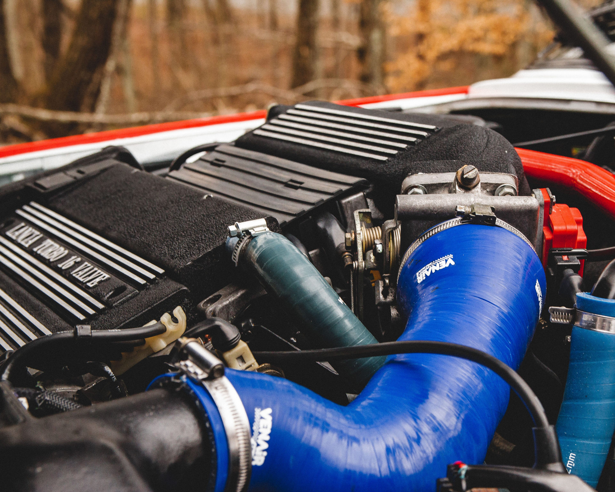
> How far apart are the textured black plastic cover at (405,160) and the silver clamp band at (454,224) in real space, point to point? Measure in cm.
Around 11 cm, point to point.
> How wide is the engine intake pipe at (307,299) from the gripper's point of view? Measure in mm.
Best guess: 26 mm.
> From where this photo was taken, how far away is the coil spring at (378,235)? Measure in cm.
The camera is 44 cm from the coil spring at (378,235).
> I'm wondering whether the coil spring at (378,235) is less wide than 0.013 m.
No
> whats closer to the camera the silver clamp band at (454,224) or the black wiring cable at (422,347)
The nearer one is the black wiring cable.
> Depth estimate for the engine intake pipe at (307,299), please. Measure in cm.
Roughly 39 cm.
